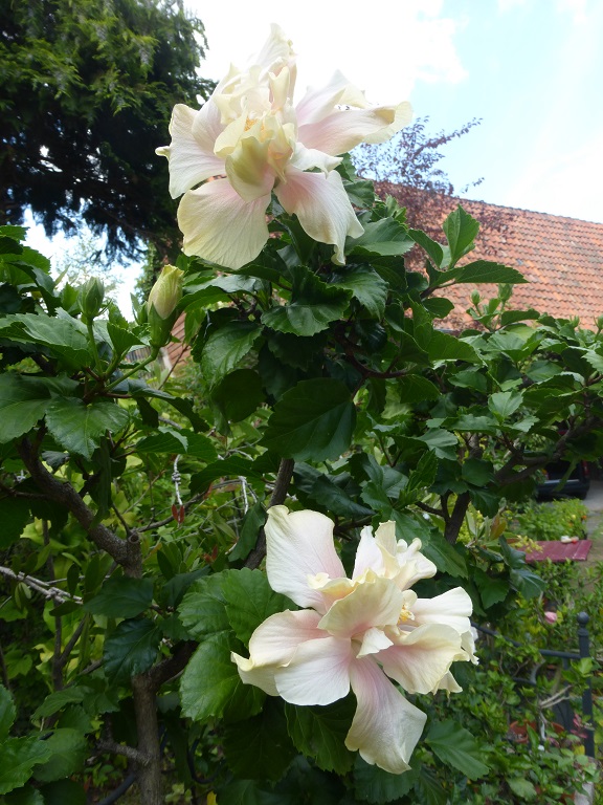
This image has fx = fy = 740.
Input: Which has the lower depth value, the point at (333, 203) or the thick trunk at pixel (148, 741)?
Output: the point at (333, 203)
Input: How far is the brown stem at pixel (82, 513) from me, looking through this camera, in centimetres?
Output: around 54.2 cm
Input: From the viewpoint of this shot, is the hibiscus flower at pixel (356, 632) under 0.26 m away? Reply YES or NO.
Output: NO
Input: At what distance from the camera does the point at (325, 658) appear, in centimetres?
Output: around 38.6 cm
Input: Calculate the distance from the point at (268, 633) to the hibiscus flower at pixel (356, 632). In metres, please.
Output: around 0.047 m
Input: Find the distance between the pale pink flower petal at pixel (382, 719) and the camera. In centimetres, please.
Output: around 39.1 cm
